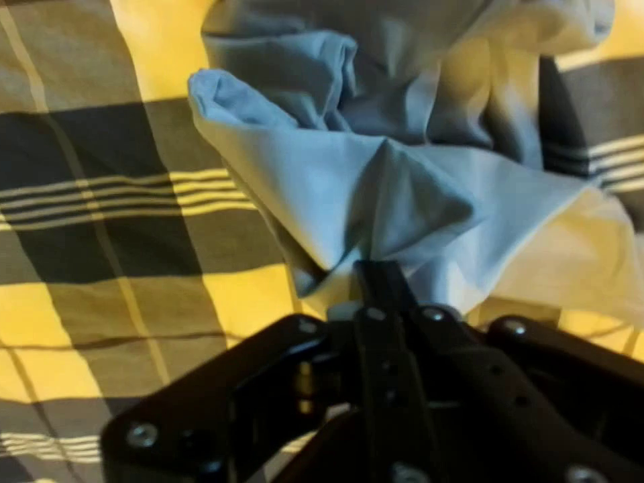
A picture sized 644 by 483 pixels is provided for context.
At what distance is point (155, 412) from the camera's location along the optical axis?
8.9 cm

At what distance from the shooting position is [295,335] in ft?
0.380

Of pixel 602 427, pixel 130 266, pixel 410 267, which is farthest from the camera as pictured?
pixel 130 266

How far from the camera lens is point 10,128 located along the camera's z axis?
14.34 inches

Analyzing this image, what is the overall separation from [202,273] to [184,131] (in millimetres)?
132

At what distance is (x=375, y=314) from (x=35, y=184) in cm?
36.6

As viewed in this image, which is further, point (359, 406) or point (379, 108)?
point (379, 108)

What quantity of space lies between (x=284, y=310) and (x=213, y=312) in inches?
2.66

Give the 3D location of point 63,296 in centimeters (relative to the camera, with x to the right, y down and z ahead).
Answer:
(-24.6, 5.2, 44.9)

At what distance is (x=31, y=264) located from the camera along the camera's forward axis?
1.412 feet

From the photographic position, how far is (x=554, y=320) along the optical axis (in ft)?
1.442

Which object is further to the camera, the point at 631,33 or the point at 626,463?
the point at 631,33

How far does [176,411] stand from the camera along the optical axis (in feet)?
0.293

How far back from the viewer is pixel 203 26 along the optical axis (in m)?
0.319

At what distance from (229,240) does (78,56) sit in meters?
0.178

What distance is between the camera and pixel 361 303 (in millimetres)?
143

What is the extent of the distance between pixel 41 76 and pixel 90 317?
0.229m

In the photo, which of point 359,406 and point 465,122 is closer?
point 359,406

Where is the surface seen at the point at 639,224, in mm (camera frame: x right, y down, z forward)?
(239, -13, 393)

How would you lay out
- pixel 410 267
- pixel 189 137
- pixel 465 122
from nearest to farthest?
pixel 410 267
pixel 465 122
pixel 189 137

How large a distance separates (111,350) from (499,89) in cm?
41.9

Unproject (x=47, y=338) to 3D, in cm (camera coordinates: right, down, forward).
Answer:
(-27.8, 9.8, 47.8)

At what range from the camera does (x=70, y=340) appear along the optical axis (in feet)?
1.569
